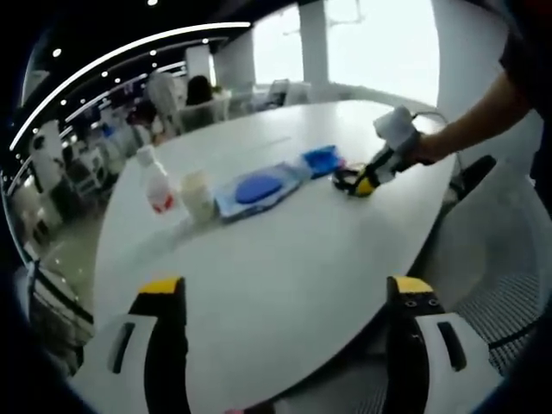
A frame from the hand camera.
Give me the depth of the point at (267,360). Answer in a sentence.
The camera is separated from the point at (267,360) by 5.9 in.
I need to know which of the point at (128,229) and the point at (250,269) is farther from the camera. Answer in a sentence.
Of the point at (128,229) and the point at (250,269), the more remote from the camera is the point at (128,229).
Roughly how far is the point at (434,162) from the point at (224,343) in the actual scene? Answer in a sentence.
Measured point to point, the point at (434,162) and the point at (224,343) are 17.7 in apart.
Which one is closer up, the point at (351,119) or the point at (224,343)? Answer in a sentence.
Of the point at (351,119) and the point at (224,343), the camera is closer to the point at (224,343).
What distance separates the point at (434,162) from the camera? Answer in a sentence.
The point at (434,162) appears at a camera distance of 10.2 in.
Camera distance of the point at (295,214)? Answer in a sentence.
The point at (295,214) has a depth from the camera of 13.3 in.
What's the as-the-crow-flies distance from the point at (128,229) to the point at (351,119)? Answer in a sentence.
As the crow flies, the point at (128,229) to the point at (351,119) is 43.4 in.
